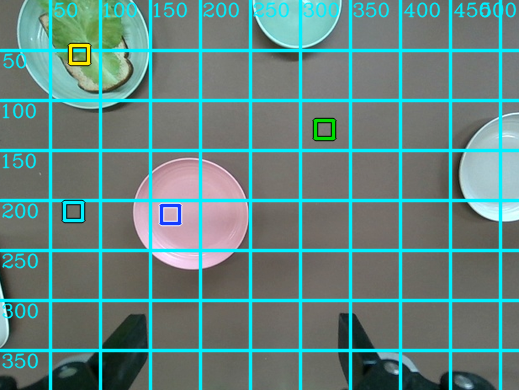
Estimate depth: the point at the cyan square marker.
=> Roughly 0.58 meters.
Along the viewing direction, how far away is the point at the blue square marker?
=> The camera is 0.59 meters from the point at the blue square marker.
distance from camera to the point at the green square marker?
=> That's 0.57 meters.
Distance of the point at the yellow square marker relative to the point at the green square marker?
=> roughly 0.41 meters
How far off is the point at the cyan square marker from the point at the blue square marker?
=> Just about 0.17 meters.
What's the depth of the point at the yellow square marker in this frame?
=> I'd say 0.51 meters.
